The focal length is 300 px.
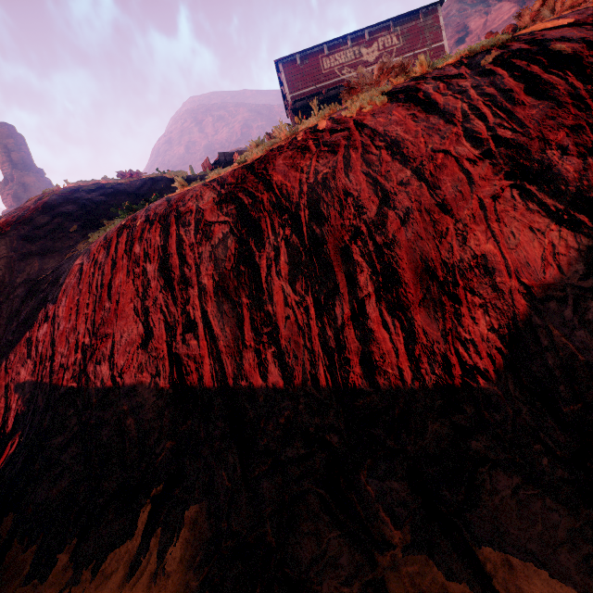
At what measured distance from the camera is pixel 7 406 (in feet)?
20.3

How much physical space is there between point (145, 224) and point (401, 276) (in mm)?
4313

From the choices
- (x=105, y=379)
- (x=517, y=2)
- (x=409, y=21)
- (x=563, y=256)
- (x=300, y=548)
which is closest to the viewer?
(x=300, y=548)

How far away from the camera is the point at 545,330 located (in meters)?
2.80

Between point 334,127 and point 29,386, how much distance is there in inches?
299

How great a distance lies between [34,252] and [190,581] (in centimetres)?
1027

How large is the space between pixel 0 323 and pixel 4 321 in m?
0.14

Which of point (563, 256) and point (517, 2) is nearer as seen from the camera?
point (563, 256)

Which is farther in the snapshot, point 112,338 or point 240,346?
point 112,338

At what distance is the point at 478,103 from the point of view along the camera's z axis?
150 inches

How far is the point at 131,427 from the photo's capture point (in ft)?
13.4

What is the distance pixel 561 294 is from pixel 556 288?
0.21 feet

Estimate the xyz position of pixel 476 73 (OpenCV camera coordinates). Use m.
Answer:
(2.56, -3.17, 4.22)

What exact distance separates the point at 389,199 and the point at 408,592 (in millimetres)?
3643

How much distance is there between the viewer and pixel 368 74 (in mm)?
5867

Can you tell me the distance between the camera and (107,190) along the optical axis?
12.7 m

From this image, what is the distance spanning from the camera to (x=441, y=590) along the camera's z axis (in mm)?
2139

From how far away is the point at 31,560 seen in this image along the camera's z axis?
133 inches

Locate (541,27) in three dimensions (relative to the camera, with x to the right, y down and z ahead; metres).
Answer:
(3.74, -4.11, 4.52)

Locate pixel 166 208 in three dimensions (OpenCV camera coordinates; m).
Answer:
(-2.27, -1.54, 5.17)

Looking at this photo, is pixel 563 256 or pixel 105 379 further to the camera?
pixel 105 379

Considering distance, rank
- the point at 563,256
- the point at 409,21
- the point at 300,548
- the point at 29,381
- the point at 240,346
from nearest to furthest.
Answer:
the point at 300,548 < the point at 563,256 < the point at 240,346 < the point at 29,381 < the point at 409,21

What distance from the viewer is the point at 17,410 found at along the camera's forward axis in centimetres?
590
